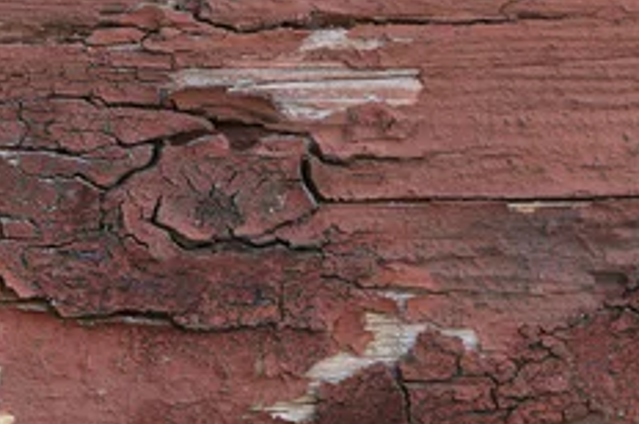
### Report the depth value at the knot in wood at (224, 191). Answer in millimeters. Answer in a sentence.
The knot in wood at (224, 191) has a depth from the camera of 376 millimeters.

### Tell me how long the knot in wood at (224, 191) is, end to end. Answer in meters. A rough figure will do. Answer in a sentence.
The span of the knot in wood at (224, 191) along its longest direction is 0.04 meters.

